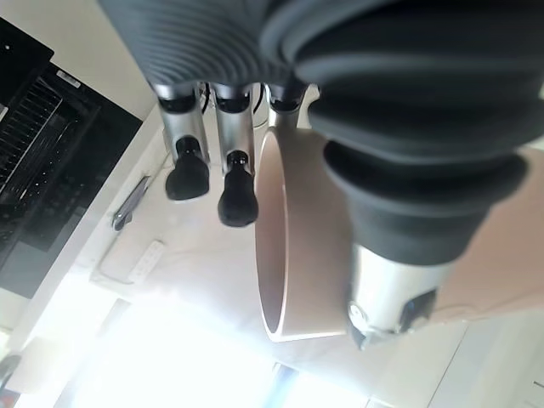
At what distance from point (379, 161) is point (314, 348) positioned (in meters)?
1.46

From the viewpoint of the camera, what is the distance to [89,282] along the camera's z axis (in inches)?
45.96

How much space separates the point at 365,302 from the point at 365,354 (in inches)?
62.10

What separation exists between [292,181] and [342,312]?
0.06 m

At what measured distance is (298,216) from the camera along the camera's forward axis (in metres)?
0.09

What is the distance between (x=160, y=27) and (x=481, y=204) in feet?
0.29

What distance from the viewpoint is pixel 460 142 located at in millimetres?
53

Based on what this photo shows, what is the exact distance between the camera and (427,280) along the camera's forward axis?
0.08 meters

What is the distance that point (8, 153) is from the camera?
639 mm

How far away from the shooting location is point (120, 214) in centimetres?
103.1

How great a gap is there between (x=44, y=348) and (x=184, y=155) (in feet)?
3.74

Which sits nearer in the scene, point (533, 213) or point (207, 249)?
point (533, 213)

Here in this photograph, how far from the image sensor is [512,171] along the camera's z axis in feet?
0.20

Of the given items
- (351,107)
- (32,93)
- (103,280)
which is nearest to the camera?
(351,107)

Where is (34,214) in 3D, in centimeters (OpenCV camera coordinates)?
(-61.2, -1.3, 66.3)

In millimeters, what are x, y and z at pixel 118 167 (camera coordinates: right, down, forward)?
(-412, -135, 687)

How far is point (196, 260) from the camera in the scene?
51.22 inches

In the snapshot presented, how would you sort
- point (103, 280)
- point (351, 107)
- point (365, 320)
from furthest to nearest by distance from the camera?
point (103, 280) > point (365, 320) > point (351, 107)

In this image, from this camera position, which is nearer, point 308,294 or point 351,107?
point 351,107

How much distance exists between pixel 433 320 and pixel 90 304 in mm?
1465

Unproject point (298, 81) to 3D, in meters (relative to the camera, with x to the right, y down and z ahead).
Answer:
(0.008, -0.049, 0.094)

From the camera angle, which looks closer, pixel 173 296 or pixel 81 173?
pixel 81 173

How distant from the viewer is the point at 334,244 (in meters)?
0.10
